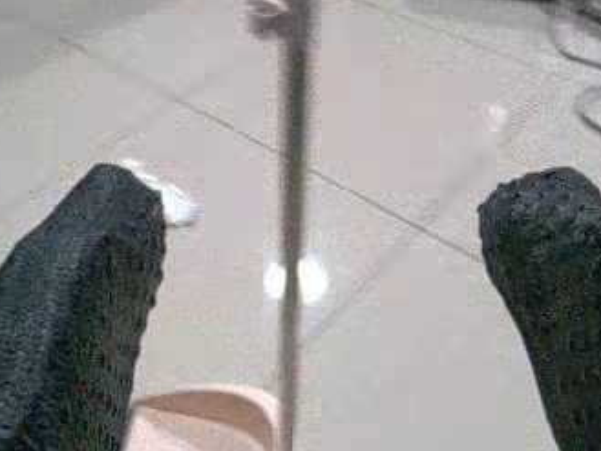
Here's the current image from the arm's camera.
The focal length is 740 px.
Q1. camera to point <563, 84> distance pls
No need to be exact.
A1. The camera is 137 cm from point <563, 84>.

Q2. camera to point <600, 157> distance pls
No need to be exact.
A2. The camera is 123 cm from point <600, 157>.

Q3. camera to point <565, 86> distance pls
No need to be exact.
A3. The camera is 137 cm from point <565, 86>.

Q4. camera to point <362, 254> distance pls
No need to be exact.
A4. The camera is 108 cm from point <362, 254>.

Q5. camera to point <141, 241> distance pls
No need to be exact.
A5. The camera is 9 cm from point <141, 241>.

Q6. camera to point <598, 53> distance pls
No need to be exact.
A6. The camera is 144 cm from point <598, 53>.

